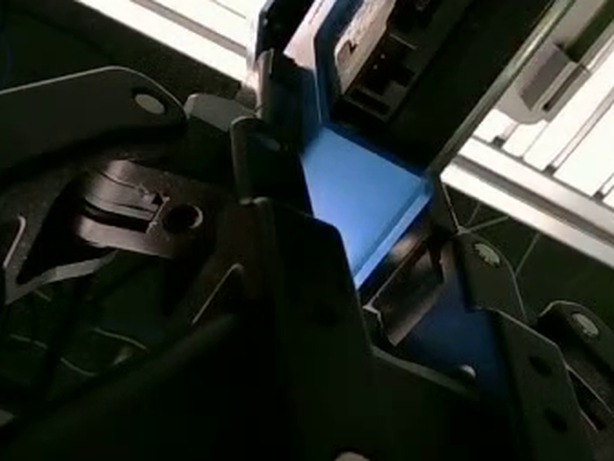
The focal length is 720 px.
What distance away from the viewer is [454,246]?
0.416 feet

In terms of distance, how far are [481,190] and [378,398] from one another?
40.0 centimetres

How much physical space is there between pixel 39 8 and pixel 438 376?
128.2 centimetres

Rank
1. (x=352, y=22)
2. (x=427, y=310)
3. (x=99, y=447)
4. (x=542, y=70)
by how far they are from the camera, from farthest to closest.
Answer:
(x=542, y=70), (x=352, y=22), (x=427, y=310), (x=99, y=447)

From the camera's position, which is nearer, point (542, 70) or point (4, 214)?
point (4, 214)

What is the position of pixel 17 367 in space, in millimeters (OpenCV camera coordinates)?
(-649, 305, 1604)

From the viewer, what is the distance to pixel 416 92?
0.130 m

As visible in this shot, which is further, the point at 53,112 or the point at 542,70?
the point at 542,70

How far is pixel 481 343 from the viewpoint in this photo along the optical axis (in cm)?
10.4

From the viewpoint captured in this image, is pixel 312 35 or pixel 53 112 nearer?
pixel 53 112

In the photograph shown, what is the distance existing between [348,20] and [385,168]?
37mm

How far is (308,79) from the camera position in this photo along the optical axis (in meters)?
0.145

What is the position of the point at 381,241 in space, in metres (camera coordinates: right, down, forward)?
(0.014, 0.002, 0.135)

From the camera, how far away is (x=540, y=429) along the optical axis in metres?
0.089

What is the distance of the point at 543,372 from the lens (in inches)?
3.95

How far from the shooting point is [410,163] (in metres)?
0.134

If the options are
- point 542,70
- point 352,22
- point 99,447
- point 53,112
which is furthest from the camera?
point 542,70

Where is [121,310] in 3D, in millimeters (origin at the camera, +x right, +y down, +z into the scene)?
(-391, 168, 1514)

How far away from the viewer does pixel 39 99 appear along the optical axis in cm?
9.6

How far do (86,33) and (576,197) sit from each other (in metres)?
1.012

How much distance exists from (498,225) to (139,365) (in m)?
1.471

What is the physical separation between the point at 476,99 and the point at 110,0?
31.4 cm

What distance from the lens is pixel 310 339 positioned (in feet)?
0.264
